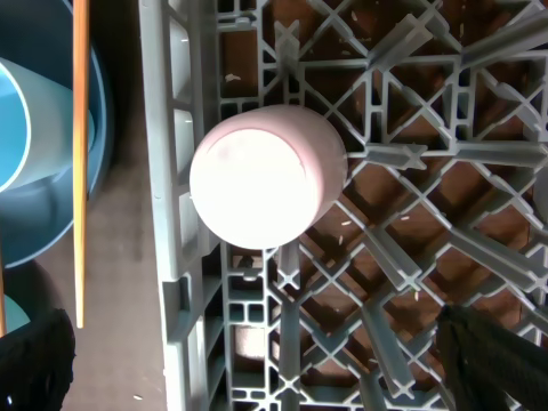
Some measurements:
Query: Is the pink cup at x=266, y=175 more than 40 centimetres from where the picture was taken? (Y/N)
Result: N
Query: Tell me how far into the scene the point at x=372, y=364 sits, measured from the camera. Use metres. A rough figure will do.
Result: Close to 0.27 metres.
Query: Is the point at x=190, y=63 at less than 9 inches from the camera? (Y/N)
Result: Y
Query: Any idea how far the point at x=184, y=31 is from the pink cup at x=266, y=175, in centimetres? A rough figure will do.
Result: I get 9 centimetres.
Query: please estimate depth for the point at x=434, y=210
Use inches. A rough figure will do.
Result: It's about 9 inches away.
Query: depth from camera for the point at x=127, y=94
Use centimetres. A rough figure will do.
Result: The depth is 25 centimetres.
